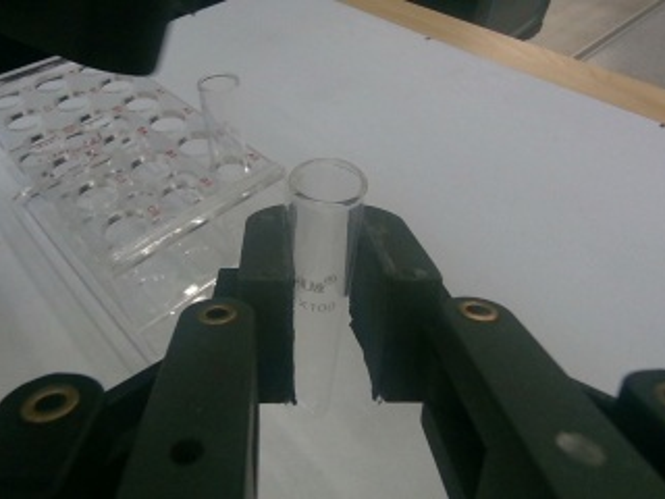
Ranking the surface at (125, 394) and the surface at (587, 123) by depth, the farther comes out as the surface at (587, 123).
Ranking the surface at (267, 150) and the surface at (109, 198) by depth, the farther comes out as the surface at (267, 150).
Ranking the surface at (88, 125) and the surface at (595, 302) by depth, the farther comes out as the surface at (595, 302).
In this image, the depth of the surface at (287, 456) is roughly 0.176 m.
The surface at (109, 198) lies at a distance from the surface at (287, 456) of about 0.123 m.
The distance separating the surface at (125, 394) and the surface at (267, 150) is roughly 0.257 m.
